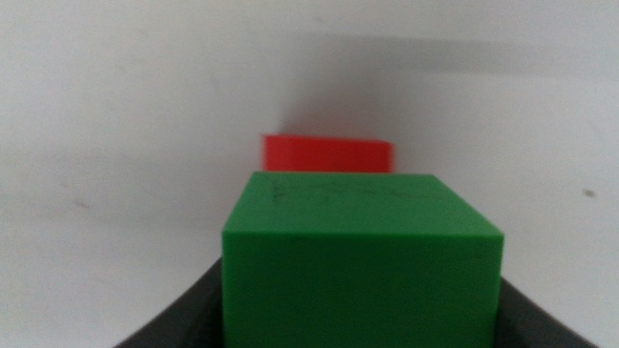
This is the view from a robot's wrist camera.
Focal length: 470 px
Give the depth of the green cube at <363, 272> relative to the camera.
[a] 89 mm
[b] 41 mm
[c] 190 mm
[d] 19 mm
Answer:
[a] 89 mm
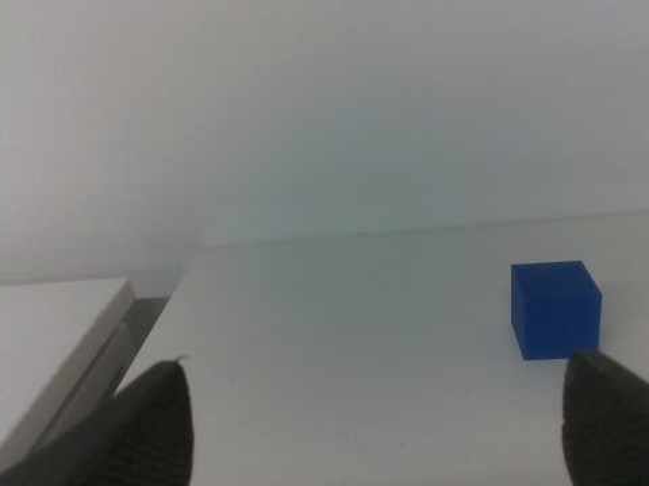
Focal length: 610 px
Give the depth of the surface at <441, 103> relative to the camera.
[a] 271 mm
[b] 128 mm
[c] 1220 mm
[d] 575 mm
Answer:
[d] 575 mm
